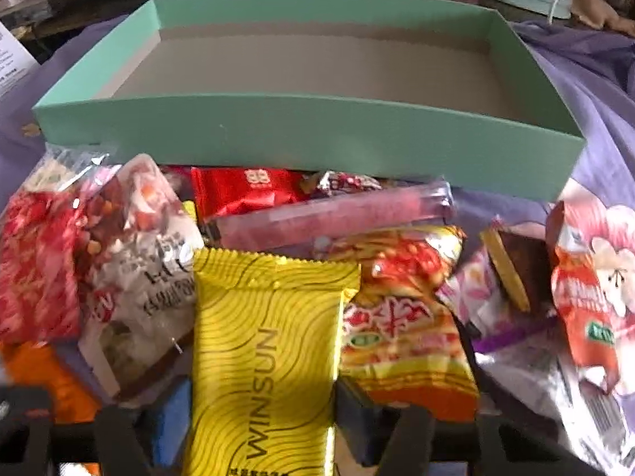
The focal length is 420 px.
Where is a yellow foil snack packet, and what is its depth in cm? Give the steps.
Pixel: (267, 330)
Opposite edges: (193, 374), (332, 383)
Size in the image = sqrt((332 - 193)^2 + (383 - 374)^2) = 139 px
True size ≈ 4.6 cm
Distance from the camera = focal length * true size / size in the image = 420 * 4.6 / 139 = 13.9 cm
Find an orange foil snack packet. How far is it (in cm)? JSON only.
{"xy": [579, 297], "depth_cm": 16.0}
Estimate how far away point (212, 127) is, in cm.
25.2
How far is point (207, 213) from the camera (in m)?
0.24
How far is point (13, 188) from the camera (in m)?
0.29
